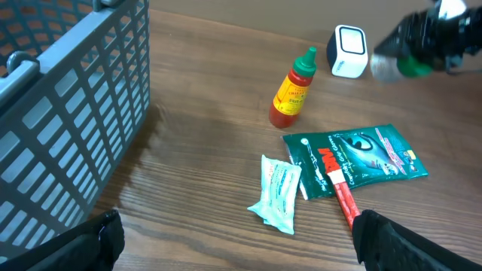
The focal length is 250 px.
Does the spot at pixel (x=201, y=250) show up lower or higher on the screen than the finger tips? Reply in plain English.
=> The spot at pixel (x=201, y=250) is lower in the camera image.
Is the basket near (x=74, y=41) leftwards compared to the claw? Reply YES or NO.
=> YES.
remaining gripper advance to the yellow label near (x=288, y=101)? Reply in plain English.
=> Depth-wise, along the approach, the yellow label near (x=288, y=101) lies in front of the fingers by 38.0 cm.
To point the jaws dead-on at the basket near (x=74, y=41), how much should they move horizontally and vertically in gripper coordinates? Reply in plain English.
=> To center the basket near (x=74, y=41) on the tool axis, the gripper moves 13.0 cm to the left and 5.5 cm up.
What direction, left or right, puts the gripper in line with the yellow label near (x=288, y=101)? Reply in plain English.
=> Aligning the TCP with the yellow label near (x=288, y=101) requires a shift to the right.
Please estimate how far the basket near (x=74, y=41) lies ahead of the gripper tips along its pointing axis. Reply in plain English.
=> The axial distance from the jaws to the basket near (x=74, y=41) is 13.0 cm.
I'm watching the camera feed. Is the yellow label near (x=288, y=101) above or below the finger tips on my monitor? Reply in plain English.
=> In the photo, the yellow label near (x=288, y=101) is above the finger tips.
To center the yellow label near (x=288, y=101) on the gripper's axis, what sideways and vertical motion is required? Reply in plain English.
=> To center the yellow label near (x=288, y=101) on the tool axis, the gripper moves 8.9 cm to the right and 7.4 cm down.
